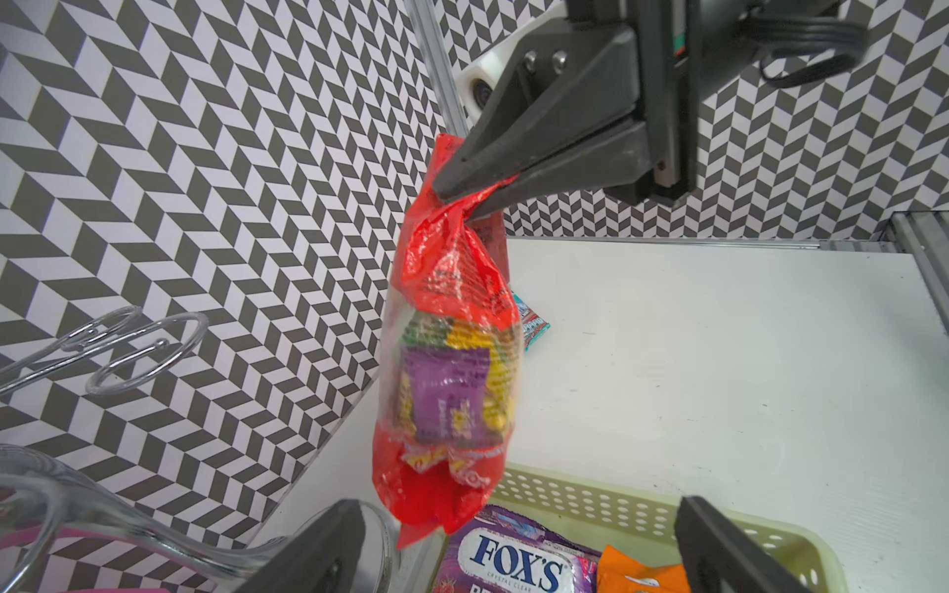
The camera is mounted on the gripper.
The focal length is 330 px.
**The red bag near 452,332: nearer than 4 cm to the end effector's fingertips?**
No

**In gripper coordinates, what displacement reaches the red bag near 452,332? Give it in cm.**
left by 1.8; up by 3.0; forward by 4.2

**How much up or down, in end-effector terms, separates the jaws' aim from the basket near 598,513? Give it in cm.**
down by 19.3

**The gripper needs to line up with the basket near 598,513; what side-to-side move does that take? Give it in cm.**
right by 8.4

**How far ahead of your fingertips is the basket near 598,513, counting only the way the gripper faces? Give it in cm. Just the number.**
13.0

